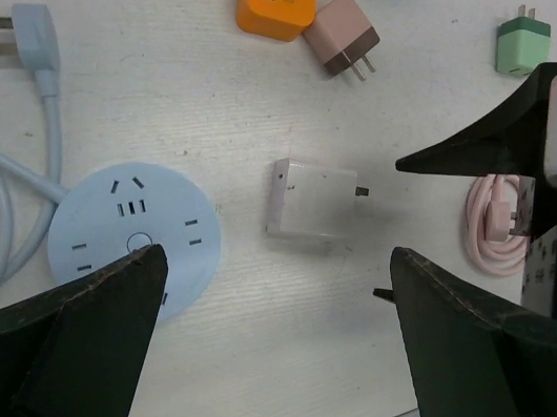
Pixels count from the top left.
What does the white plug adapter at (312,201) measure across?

Approximately 62 mm

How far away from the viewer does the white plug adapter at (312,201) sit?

Approximately 296 mm

